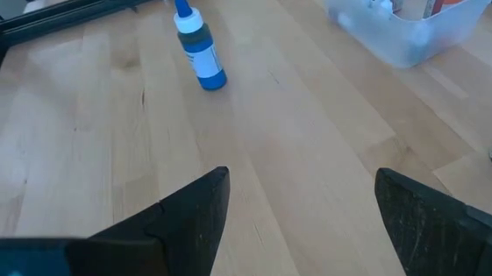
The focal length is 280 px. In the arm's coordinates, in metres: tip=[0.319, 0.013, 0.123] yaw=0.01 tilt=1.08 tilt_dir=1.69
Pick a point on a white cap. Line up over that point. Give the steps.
White cap: pixel (188, 24)
Where the gripper would land: (326, 275)
Gap right in the picture ≈ -0.114 m
Gap up in the picture ≈ 0.223 m
Picture right, in the arm's axes = (cos(yaw), sin(yaw)) = (cos(0.01), sin(0.01)) = (1.000, 0.010)
Picture up, in the arm's axes = (-sin(yaw), cos(yaw)) = (-0.010, 1.000)
Move = gap right * picture right + gap up * picture up = -0.114 * (1.000, 0.010) + 0.223 * (-0.010, 1.000) = (-0.116, 0.222) m
Goal = tip + move = (0.319, 0.013) + (-0.116, 0.222) = (0.203, 0.235) m
Distance to move = sqrt((-0.116)^2 + 0.222^2) = 0.250 m
Lined up before the move (within 0.02 m)? 0.250 >= 0.02, so no
